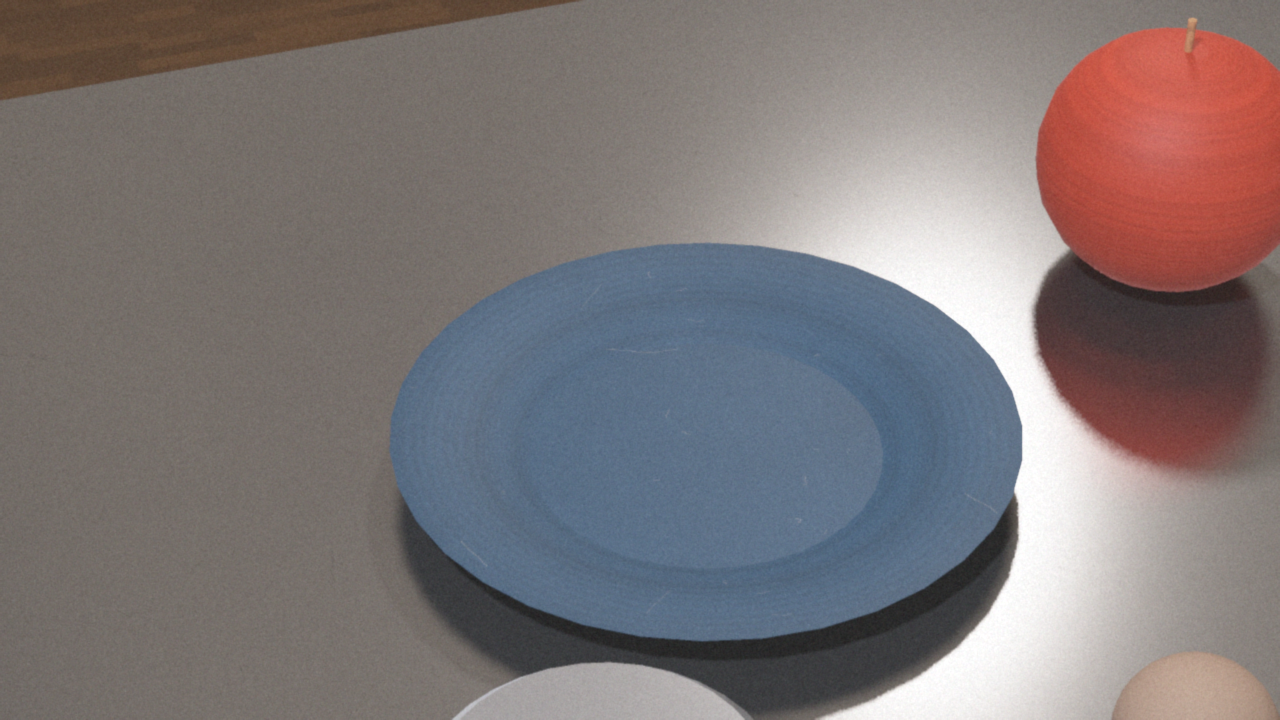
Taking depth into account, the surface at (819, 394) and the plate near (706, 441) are 1.6 in apart.
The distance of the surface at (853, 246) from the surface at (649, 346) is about 3.4 in.
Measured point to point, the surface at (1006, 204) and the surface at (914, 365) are 4.3 in apart.
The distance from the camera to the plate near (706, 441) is 27.0 in.
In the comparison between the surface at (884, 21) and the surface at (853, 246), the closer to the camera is the surface at (853, 246).
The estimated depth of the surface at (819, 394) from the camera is 27.7 in.
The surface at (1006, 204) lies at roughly 31.1 in from the camera.
